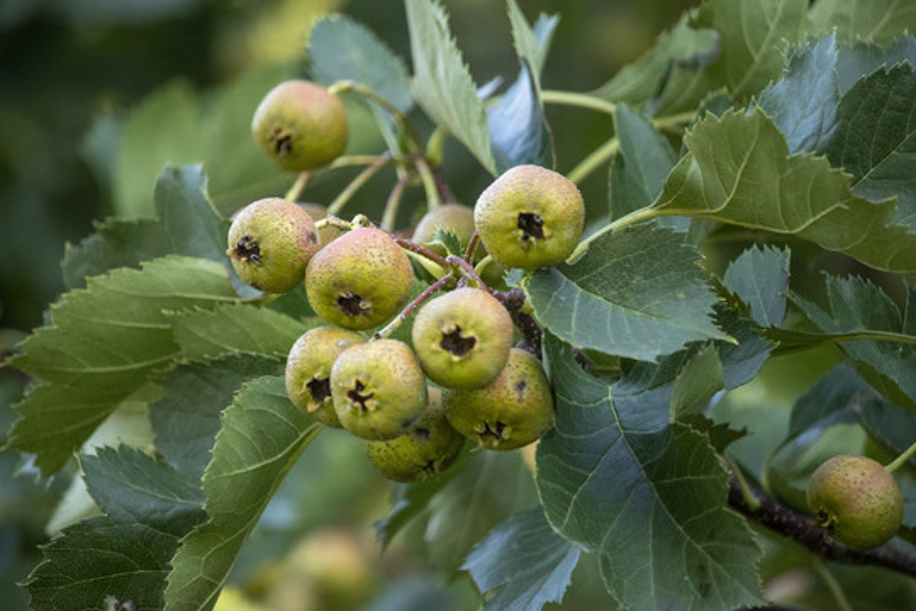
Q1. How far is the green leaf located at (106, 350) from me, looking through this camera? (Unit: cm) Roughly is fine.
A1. Roughly 32 centimetres

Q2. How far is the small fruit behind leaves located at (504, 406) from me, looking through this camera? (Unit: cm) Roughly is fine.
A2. Roughly 25 centimetres

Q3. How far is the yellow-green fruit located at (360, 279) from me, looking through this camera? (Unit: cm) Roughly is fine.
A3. Roughly 25 centimetres

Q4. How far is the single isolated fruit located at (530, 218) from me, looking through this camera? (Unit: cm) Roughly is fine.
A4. Roughly 25 centimetres

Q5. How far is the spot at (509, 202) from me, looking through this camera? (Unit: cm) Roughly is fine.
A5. Roughly 25 centimetres

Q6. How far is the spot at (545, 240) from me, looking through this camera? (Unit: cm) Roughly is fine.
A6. Roughly 25 centimetres

